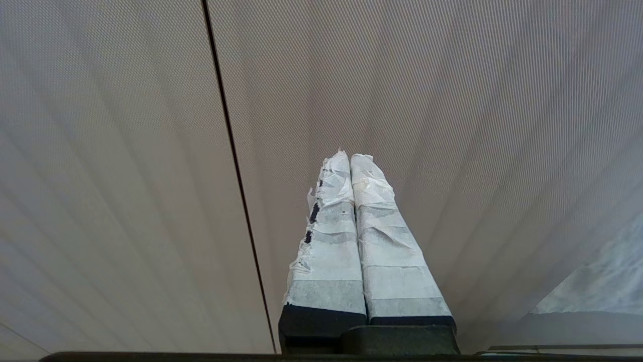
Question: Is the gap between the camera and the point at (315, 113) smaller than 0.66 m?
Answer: Yes.

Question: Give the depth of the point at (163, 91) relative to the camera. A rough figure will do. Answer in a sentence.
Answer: The depth of the point at (163, 91) is 0.31 m.

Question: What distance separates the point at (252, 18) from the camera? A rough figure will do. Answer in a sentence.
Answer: The distance from the camera to the point at (252, 18) is 0.27 m.

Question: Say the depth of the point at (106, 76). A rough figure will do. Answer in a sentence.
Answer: Measured from the camera, the point at (106, 76) is 0.30 m away.

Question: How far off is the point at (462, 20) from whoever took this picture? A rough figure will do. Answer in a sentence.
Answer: Relative to the camera, the point at (462, 20) sits at a depth of 0.27 m.

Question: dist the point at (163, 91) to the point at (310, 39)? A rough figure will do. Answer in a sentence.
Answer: A string stretched from the point at (163, 91) to the point at (310, 39) would measure 0.15 m.

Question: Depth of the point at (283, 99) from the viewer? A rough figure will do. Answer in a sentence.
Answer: Seen from the camera, the point at (283, 99) lies at a depth of 0.32 m.

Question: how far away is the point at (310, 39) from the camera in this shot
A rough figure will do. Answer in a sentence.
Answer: In this image, the depth of the point at (310, 39) is roughly 0.28 m.

